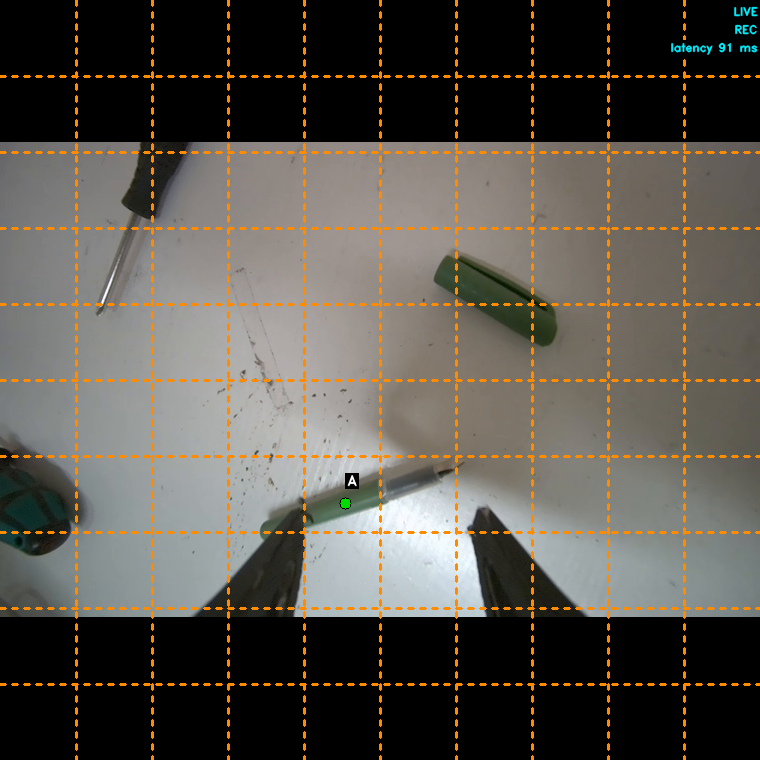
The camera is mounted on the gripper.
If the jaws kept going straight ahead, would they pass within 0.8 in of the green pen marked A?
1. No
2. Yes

1

